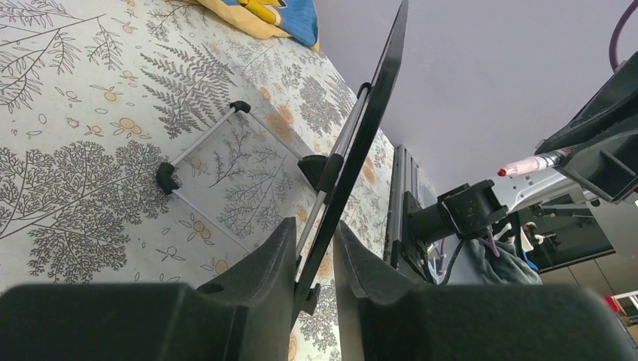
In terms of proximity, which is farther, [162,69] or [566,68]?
[566,68]

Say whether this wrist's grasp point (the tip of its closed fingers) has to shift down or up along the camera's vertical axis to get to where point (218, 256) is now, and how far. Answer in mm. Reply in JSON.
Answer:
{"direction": "down", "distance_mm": 38}

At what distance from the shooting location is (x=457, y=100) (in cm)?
75.9

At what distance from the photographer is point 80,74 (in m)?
0.234

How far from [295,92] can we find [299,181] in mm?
176

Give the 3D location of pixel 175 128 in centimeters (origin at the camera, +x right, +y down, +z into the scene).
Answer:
(-12.6, -4.9, 28.1)

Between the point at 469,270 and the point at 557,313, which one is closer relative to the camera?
the point at 557,313

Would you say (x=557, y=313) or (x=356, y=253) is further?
(x=356, y=253)

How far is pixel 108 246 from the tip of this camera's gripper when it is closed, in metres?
0.136

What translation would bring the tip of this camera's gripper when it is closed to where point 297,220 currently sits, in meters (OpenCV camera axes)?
(-0.023, 0.022, 0.206)

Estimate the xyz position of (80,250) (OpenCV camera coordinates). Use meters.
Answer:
(-0.137, 0.038, 0.183)

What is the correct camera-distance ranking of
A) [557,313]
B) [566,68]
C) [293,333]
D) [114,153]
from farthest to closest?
[566,68] > [293,333] > [114,153] > [557,313]

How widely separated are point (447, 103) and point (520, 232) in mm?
431

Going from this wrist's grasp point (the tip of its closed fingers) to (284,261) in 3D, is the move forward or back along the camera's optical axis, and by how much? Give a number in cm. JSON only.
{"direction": "back", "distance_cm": 5.1}

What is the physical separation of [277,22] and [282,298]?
531mm

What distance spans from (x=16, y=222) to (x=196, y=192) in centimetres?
11.5

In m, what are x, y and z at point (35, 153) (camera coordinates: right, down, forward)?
(-0.167, -0.018, 0.188)

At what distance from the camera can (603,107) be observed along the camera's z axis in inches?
8.86

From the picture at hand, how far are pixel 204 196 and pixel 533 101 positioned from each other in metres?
0.759

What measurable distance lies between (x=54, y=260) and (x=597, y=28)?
0.896 m

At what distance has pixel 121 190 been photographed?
8.55 inches

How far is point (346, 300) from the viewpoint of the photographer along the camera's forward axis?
84 mm

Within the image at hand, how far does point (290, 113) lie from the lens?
46.0cm

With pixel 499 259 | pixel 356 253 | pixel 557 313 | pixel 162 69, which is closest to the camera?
pixel 557 313

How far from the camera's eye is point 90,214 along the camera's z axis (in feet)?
0.640

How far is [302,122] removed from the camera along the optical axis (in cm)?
47.4

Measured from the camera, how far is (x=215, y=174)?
0.958ft
